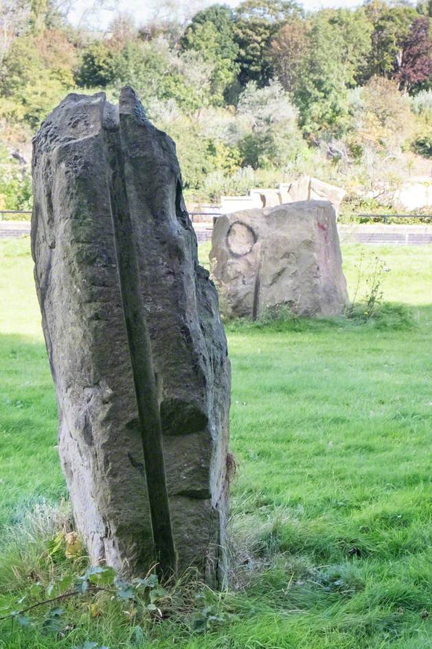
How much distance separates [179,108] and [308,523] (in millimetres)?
48995

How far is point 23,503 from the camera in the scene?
14.6ft

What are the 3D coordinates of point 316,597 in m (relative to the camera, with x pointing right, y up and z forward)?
(0.44, -1.19, 3.41)

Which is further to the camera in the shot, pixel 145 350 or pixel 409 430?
pixel 409 430

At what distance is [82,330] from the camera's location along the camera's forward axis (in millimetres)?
2984

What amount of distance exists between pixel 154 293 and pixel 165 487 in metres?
0.76

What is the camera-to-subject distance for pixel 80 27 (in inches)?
2494

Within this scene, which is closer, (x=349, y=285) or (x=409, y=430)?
(x=409, y=430)

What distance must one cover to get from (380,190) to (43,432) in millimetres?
29303

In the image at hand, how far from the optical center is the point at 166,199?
3.03 metres

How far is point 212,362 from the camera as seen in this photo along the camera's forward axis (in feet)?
10.9

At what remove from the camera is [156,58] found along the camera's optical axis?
2196 inches

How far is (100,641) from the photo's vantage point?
2891mm

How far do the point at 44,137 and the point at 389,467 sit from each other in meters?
3.17

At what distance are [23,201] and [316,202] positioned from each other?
66.2 feet

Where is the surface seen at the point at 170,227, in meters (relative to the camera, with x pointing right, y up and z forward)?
(-0.17, 0.37, 3.02)

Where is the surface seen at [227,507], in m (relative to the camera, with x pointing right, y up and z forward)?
(0.06, -0.87, 3.72)

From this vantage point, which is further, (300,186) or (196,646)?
(300,186)

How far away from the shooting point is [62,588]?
308cm

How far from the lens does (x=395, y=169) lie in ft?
119

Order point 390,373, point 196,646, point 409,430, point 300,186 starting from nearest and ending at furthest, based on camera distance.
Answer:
point 196,646
point 409,430
point 390,373
point 300,186

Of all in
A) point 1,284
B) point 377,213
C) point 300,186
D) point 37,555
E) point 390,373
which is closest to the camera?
point 37,555

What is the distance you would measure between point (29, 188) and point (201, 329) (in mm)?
28505
